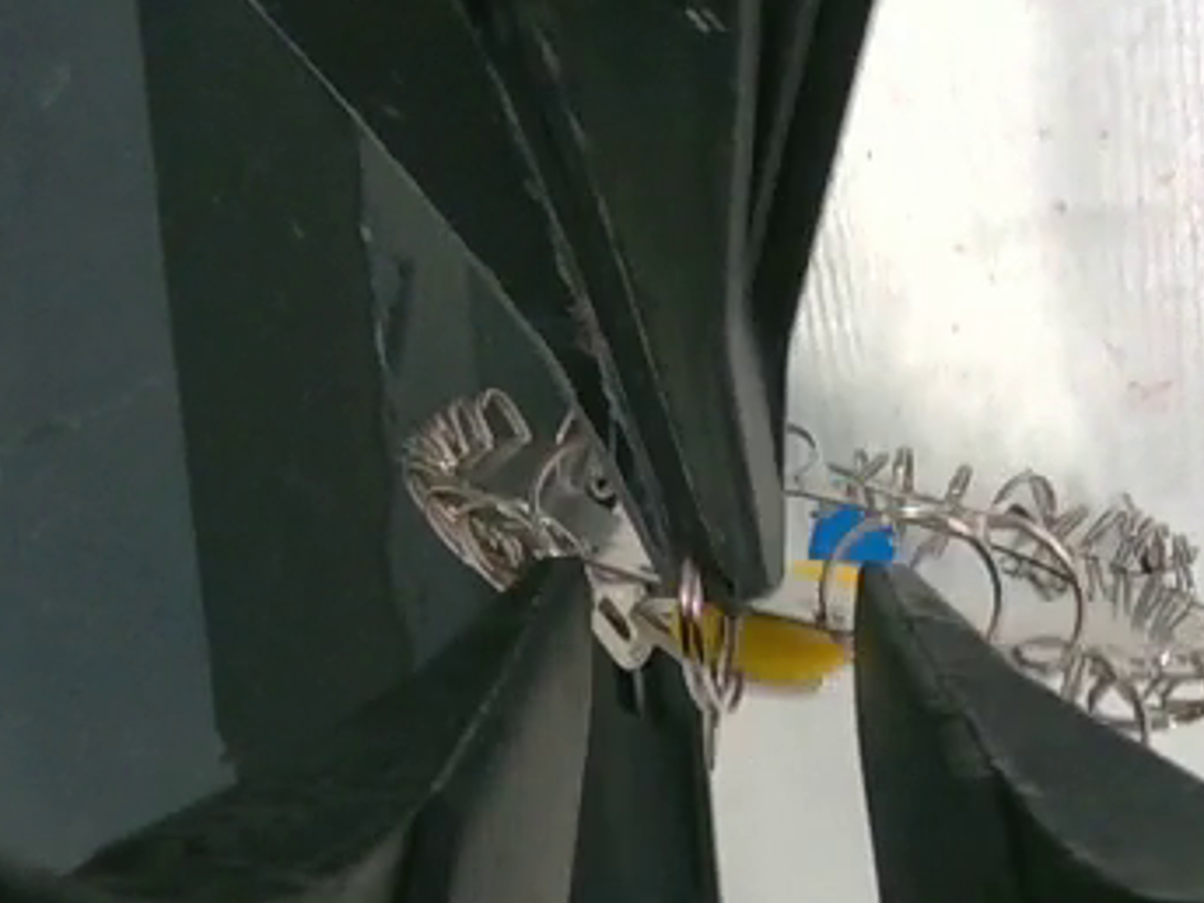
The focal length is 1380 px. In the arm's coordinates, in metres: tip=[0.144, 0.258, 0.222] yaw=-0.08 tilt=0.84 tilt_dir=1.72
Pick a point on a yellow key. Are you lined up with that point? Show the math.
Yellow key: at (775, 645)
Spot straight below the gripper: (732, 579)
Gap right in the image ≈ 0.001 m
Gap up in the image ≈ -0.010 m
Image right, in the arm's axes = (cos(yaw), sin(yaw)) = (cos(-0.08), sin(-0.08)) = (0.997, -0.080)
Image up, in the arm's axes = (-sin(yaw), cos(yaw)) = (0.080, 0.997)
Move = gap right · image right + gap up · image up = 0.001 · (0.997, -0.080) + (-0.010) · (0.080, 0.997) = (0.000, -0.010) m
Goal = tip + move = (0.144, 0.258) + (0.000, -0.010) = (0.144, 0.248) m
Distance to move = √(0.000² + (-0.010)²) = 0.010 m
Lined up (within 0.02 m)? 0.010 < 0.02, so yes
